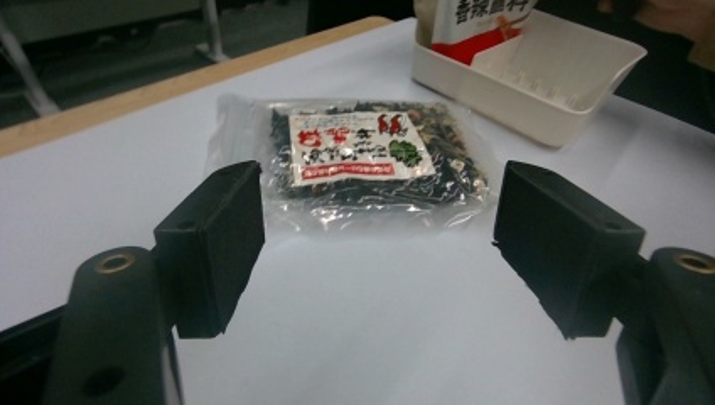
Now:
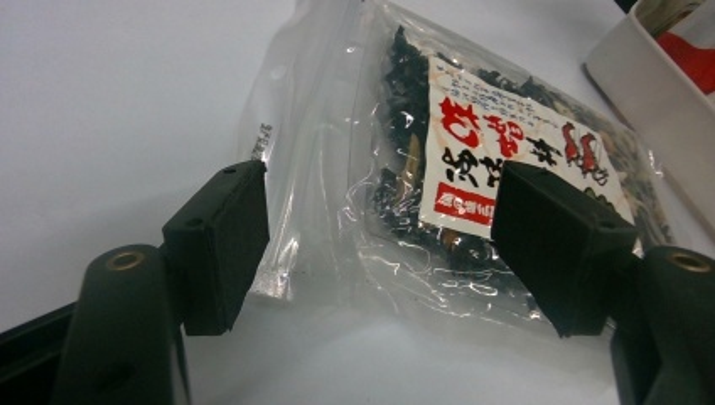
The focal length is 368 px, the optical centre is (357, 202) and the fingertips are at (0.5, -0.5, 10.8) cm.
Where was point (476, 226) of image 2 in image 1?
[327, 178]
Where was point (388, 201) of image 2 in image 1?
[279, 185]
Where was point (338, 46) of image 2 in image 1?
[239, 131]
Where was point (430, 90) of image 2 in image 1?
[291, 130]
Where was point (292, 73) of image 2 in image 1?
[220, 151]
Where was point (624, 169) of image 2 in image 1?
[423, 123]
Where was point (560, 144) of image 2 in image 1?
[375, 126]
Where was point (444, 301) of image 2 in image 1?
[320, 215]
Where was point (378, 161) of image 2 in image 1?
[272, 171]
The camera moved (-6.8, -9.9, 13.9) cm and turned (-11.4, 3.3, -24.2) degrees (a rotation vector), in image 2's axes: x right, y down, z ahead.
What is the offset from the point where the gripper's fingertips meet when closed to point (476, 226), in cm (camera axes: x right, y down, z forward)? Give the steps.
In image 1: (327, 178)
Lens distortion: small
Without the rotation = (327, 178) rotated by (11.4, -3.3, 24.2) degrees = (333, 89)
Shift in x = 333 - 476 = -143 px
Pixels from centre = 333 - 357 = -24 px
Depth = (focal length · move right - pixels from centre · move ahead) / shift = (368 · (-6.8) - (-24) · 13.9) / (-143) = (-2502.4 - (-333.6)) / (-143) = -2168.8 / (-143) = 15.2 cm
Right of the camera = (x - centre x) · depth / focal length = (476 - 357) · 15.2 / 368 = 4.9 cm
Down from the camera = (y - centre y) · depth / focal length = (226 - 202) · 15.2 / 368 = 1.0 cm
Offset = (right, down, depth) - fingertips = (4.9, 1.0, 15.2) - (0.5, -0.5, 10.8) = (4.4, 1.5, 4.4) cm
Between the fingers? no
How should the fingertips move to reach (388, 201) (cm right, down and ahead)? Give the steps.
In image 1: (279, 185)
Lens distortion: small
Without the rotation = (279, 185) rotated by (11.4, -3.3, 24.2) degrees = (284, 74)
Shift in y = 74 - 201 = -127 px
Pixels from centre = 74 - 202 = -128 px
Depth = (focal length · move down - pixels from centre · move ahead) / shift = (368 · (-9.9) - (-128) · 13.9) / (-127) = (-3643.2 - (-1779.2)) / (-127) = -1864 / (-127) = 14.7 cm
Right of the camera = (x - centre x) · depth / focal length = (388 - 357) · 14.7 / 368 = 1.2 cm
Down from the camera = (y - centre y) · depth / focal length = (201 - 202) · 14.7 / 368 = 0.0 cm
Offset = (right, down, depth) - fingertips = (1.2, 0.0, 14.7) - (0.5, -0.5, 10.8) = (0.7, 0.5, 3.9) cm
Between the fingers? no
